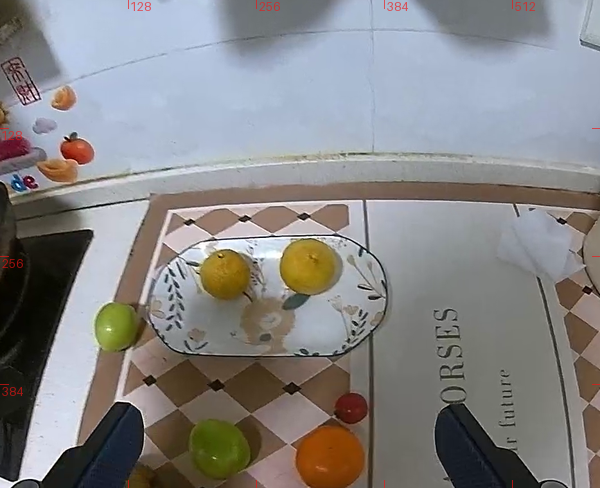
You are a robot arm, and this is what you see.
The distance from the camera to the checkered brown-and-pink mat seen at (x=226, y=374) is 41.8 centimeters.
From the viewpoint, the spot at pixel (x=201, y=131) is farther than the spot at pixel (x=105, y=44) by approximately 12.2 centimeters.
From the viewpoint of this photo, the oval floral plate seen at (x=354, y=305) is 44.5 centimeters away.
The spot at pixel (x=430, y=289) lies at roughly 45.7 centimeters from the camera.
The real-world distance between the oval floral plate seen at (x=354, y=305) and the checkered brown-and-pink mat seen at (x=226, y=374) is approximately 16.4 centimeters.
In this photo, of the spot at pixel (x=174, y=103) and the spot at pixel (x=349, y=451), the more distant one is the spot at pixel (x=174, y=103).
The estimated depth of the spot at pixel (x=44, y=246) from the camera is 58.4 centimeters.
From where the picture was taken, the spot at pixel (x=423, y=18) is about 38.5 centimeters away.
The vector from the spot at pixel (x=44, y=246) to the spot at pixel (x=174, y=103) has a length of 34.0 centimeters.
